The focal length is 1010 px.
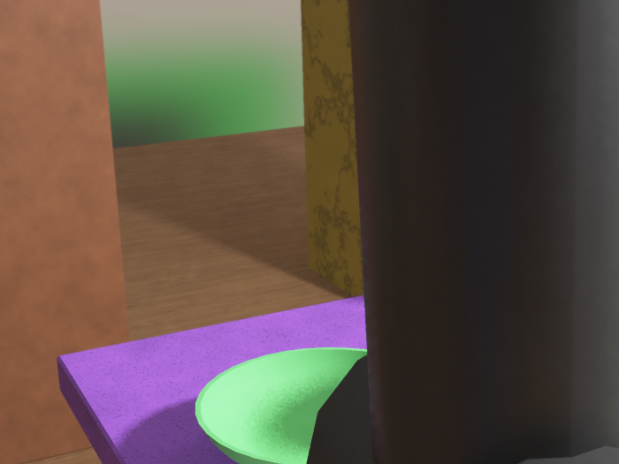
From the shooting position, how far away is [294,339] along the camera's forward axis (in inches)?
29.21

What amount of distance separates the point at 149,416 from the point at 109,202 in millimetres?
1356

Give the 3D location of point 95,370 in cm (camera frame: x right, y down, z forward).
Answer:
(-14.9, 9.7, 69.8)

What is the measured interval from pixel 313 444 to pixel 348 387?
0.083ft

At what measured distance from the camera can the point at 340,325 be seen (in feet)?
2.513

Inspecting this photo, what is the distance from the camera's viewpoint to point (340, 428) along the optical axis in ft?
1.069

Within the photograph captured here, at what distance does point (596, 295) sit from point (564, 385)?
0.024 m

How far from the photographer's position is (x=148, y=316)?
275.8cm

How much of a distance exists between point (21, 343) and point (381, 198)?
1790 millimetres

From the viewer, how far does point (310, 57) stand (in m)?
2.872

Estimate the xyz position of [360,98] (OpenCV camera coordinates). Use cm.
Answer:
(1.3, -3.5, 26.1)

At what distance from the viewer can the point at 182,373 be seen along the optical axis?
691mm

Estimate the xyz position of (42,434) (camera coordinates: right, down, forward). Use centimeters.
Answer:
(-53.5, 40.5, 200.3)

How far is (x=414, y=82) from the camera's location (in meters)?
0.239

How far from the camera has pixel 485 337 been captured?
25.0 cm

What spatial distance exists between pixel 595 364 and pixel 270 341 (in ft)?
1.633

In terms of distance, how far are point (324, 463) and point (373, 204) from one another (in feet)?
0.354

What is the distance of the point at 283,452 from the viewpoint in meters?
0.574
